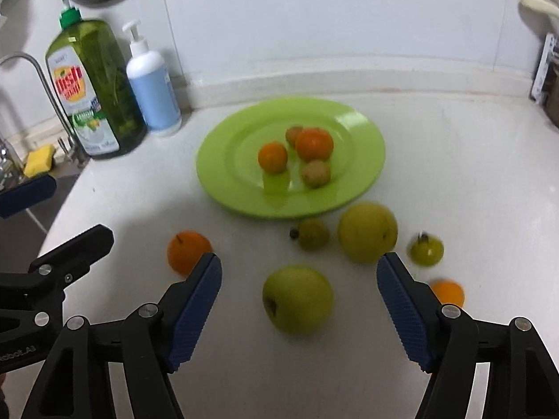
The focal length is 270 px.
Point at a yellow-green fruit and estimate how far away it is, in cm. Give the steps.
Pixel: (367, 229)
Edges: (342, 247), (392, 214)
Span in the image = sqrt((392 - 342)^2 + (247 - 214)^2) = 60 px
Physical span ≈ 4.7 cm
Depth = focal length * physical span / span in the image = 270 * 4.7 / 60 = 21.1 cm
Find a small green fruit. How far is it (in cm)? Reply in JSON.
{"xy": [299, 295], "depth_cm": 16.3}
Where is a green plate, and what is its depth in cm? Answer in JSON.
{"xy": [229, 173], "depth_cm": 30.0}
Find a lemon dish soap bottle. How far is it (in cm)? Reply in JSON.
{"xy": [84, 60], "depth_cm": 25.3}
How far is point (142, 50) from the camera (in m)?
0.303
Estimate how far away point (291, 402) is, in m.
0.144
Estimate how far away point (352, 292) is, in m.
0.204
